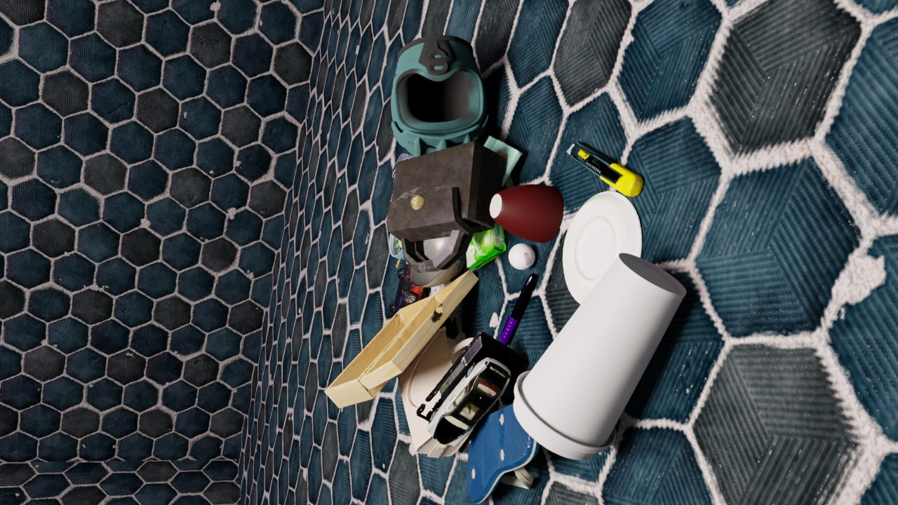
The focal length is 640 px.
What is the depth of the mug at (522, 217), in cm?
96.4
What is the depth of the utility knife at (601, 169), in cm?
85.2
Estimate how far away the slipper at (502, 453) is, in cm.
93.5
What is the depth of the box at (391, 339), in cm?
115.7
